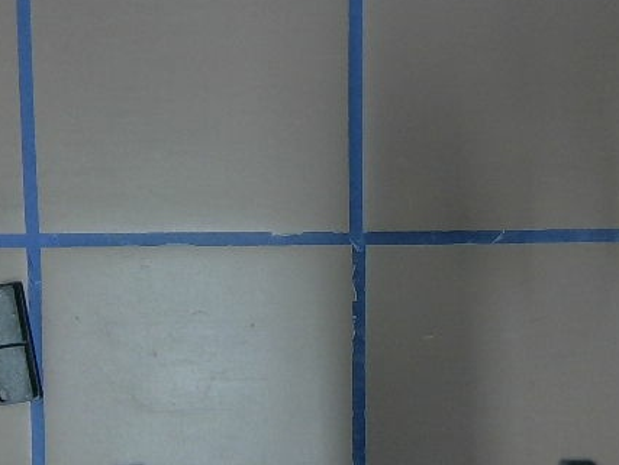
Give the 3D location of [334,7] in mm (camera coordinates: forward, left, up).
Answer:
(485, -18, 162)

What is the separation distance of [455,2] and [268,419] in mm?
334

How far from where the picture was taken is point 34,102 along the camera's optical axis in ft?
1.60

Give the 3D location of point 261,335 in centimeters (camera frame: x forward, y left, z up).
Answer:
(49.8, 3.6, -7.6)

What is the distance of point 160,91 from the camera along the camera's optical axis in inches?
19.17

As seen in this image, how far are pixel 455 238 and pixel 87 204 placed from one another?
0.890ft

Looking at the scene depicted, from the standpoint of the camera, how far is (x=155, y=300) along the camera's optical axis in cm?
49.5

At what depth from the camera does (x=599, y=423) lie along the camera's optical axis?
0.50 meters

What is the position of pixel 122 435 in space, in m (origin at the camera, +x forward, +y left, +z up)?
(0.501, 0.140, -0.152)

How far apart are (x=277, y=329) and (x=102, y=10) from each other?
0.868 ft

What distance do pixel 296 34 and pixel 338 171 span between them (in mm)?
104

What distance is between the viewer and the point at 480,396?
50.2cm

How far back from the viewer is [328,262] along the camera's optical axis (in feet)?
1.62

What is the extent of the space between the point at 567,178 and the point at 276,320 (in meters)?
0.24

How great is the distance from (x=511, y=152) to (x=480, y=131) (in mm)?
27

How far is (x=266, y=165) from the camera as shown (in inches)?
19.32

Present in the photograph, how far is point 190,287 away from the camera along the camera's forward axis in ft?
1.62

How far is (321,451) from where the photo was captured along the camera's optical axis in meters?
0.50
